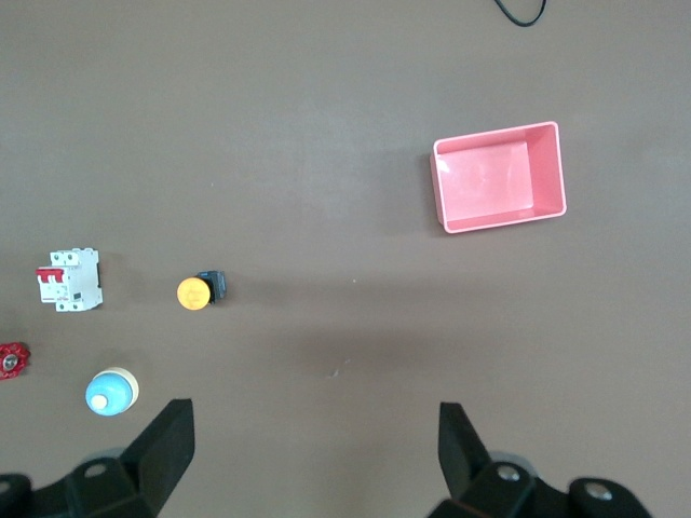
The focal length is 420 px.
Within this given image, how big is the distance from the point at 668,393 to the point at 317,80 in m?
0.648

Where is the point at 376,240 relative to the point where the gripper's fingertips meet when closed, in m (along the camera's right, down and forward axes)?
(0.048, -0.087, 0.400)

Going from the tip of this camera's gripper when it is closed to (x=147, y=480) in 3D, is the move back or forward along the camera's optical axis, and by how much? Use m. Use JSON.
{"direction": "back", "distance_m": 0.048}

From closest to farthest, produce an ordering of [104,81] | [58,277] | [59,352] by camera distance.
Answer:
[58,277]
[104,81]
[59,352]

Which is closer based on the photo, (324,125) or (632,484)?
(324,125)

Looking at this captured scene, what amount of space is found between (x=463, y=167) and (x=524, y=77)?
0.453 feet

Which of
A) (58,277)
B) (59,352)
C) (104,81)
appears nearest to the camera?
(58,277)

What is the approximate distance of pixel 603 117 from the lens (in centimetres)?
54.0

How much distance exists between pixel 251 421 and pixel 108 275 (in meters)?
0.286

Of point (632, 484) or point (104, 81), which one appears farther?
point (632, 484)

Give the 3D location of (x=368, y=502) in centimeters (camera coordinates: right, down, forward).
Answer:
(3.0, 35.6, 61.1)

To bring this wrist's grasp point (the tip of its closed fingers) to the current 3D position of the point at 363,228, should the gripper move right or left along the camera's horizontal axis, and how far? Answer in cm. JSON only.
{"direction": "right", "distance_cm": 3.1}

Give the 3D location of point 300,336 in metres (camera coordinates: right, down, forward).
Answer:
(-0.066, 0.105, 0.581)

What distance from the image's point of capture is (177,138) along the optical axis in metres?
0.550

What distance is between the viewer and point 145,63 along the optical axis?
21.22 inches

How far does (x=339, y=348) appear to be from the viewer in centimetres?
58.3

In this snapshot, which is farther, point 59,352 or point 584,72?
point 59,352

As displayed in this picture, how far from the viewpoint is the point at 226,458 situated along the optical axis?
60.5 cm

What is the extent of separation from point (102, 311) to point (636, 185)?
74.8 centimetres

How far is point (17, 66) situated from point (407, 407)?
69.4 centimetres

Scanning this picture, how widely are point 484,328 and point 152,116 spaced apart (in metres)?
0.530

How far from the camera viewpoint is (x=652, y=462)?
596 millimetres

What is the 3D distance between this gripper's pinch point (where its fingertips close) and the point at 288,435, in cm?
48.2

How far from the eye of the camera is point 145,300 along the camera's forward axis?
1.897ft

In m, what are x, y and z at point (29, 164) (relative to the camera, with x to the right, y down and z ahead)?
(-0.429, -0.130, 0.557)

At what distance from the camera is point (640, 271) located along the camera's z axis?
0.563 metres

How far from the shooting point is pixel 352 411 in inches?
23.38
